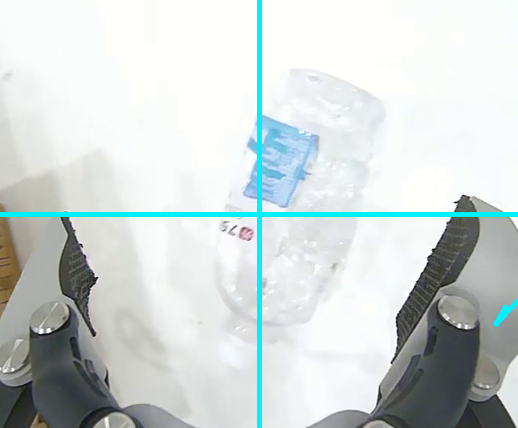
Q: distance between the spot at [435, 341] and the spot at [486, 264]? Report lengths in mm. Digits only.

24

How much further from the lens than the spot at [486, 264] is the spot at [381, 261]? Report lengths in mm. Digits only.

155

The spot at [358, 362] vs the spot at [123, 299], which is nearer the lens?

spot at [358, 362]

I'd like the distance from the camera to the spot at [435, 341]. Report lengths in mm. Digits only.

72

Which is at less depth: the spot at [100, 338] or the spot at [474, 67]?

spot at [474, 67]

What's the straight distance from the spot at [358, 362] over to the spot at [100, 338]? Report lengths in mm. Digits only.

215

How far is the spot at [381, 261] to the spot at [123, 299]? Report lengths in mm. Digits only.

207

